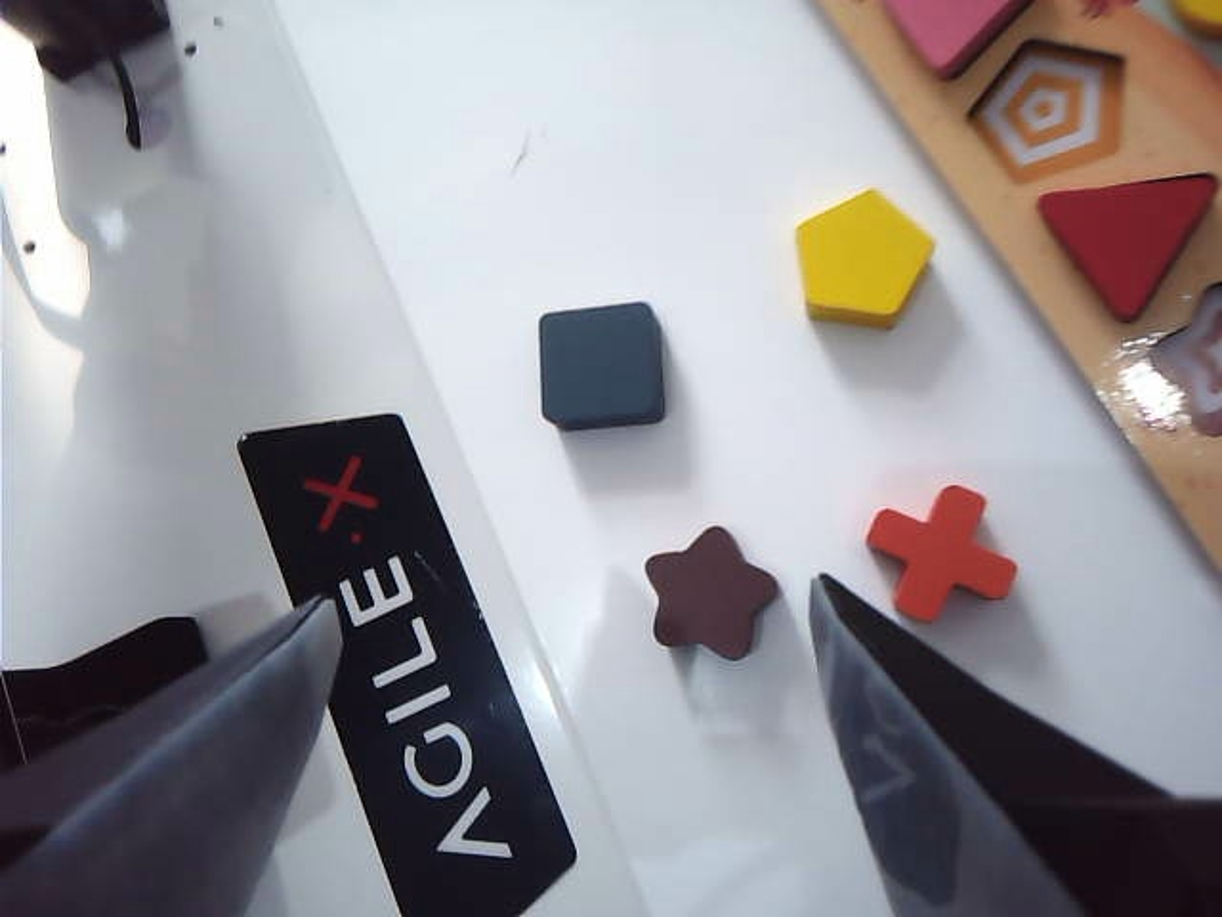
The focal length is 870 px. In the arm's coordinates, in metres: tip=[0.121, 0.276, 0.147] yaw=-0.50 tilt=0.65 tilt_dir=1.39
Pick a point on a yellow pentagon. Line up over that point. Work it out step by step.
Yellow pentagon: at (863, 256)
Where the gripper would land: (652, 619)
Error right in the image ~ 0.050 m
Error up in the image ~ 0.096 m
Image right, in the arm's axes = (cos(yaw), sin(yaw)) = (cos(-0.50), sin(-0.50)) = (0.878, -0.479)
Image up, in the arm's axes = (-sin(yaw), cos(yaw)) = (0.479, 0.878)
Move = error right * image right + error up * image up = 0.050 * (0.878, -0.479) + 0.096 * (0.479, 0.878) = (0.090, 0.060) m
Goal = tip + move = (0.121, 0.276) + (0.090, 0.060) = (0.211, 0.336) m
Distance to move = sqrt(0.090**2 + 0.060**2) = 0.108 m
Lined up to begin with (within 0.02 m)? 0.108 >= 0.02, so no
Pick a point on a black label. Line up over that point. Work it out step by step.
Black label: at (464, 816)
Where the gripper would land: (652, 619)
Error right in the image ~ -0.066 m
Error up in the image ~ -0.065 m
Image right, in the arm's axes = (cos(yaw), sin(yaw)) = (cos(-0.50), sin(-0.50)) = (0.878, -0.479)
Image up, in the arm's axes = (-sin(yaw), cos(yaw)) = (0.479, 0.878)
Move = error right * image right + error up * image up = -0.066 * (0.878, -0.479) + (-0.065) * (0.479, 0.878) = (-0.089, -0.025) m
Goal = tip + move = (0.121, 0.276) + (-0.089, -0.025) = (0.032, 0.251) m
Distance to move = sqrt((-0.089)**2 + (-0.025)**2) = 0.092 m
Lined up to begin with (within 0.02 m)? 0.092 >= 0.02, so no
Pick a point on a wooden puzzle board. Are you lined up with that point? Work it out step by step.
Wooden puzzle board: at (1173, 86)
Where the gripper would land: (652, 619)
Error right in the image ~ 0.119 m
Error up in the image ~ 0.131 m
Image right, in the arm's axes = (cos(yaw), sin(yaw)) = (cos(-0.50), sin(-0.50)) = (0.878, -0.479)
Image up, in the arm's axes = (-sin(yaw), cos(yaw)) = (0.479, 0.878)
Move = error right * image right + error up * image up = 0.119 * (0.878, -0.479) + 0.131 * (0.479, 0.878) = (0.167, 0.058) m
Goal = tip + move = (0.121, 0.276) + (0.167, 0.058) = (0.288, 0.334) m
Distance to move = sqrt(0.167**2 + 0.058**2) = 0.177 m
Lined up (within 0.02 m)? 0.177 >= 0.02, so no
